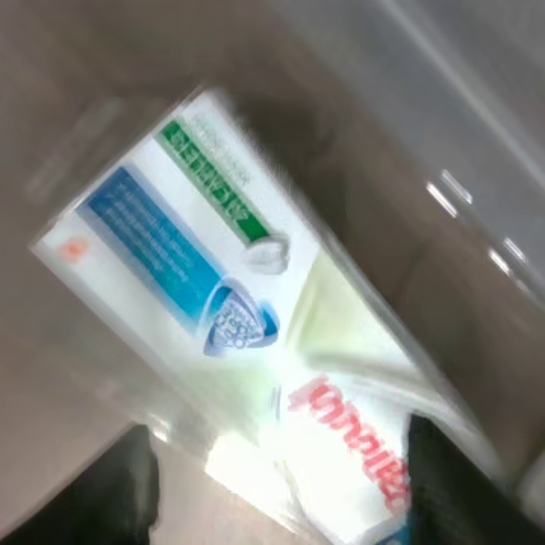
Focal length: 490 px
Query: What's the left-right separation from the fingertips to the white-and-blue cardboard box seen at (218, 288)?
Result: left 0.9 centimeters
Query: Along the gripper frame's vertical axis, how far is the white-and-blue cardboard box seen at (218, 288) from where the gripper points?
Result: up 2.1 centimeters
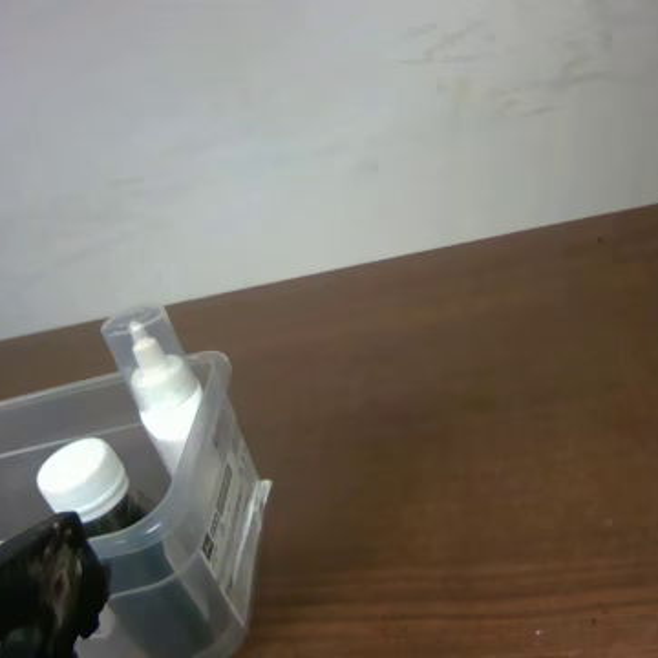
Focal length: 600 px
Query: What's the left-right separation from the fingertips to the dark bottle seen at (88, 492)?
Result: left 11.2 centimeters
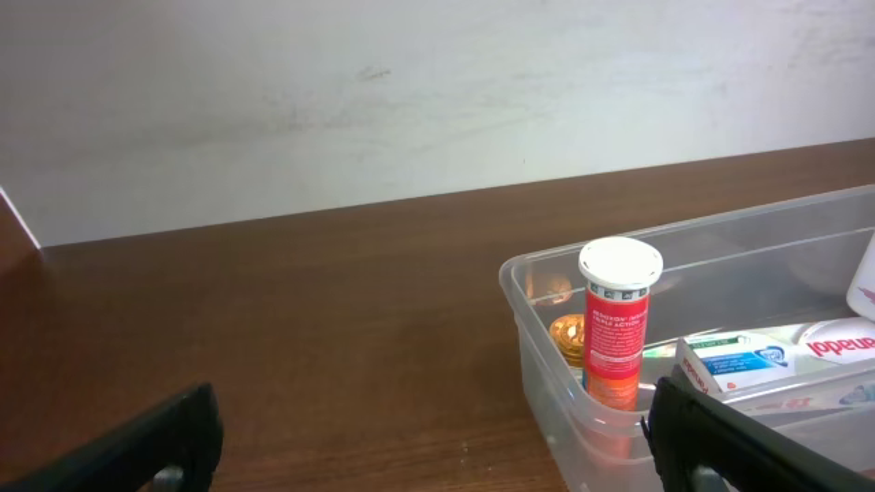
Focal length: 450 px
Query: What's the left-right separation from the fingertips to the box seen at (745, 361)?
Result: right 19.5 centimeters
